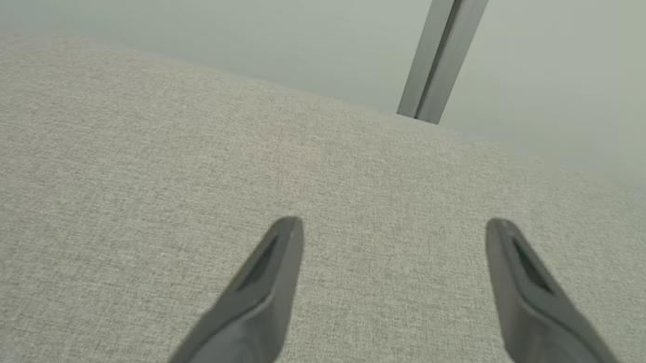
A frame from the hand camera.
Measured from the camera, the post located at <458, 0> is 68.5 centimetres away.
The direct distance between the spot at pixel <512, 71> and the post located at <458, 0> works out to 14.8 centimetres.
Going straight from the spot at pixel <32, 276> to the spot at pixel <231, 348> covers 18.0 centimetres.
